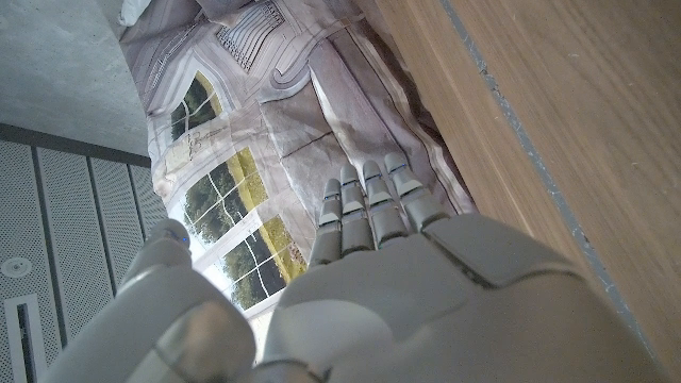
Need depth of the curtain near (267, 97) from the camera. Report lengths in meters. 0.672 meters
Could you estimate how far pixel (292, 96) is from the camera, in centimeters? 65.7 centimeters
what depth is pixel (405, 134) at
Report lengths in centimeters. 55.8 centimeters
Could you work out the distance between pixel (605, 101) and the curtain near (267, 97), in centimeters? 66.3 centimeters
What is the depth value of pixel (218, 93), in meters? 0.742 meters
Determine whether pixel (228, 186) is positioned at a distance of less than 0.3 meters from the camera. no
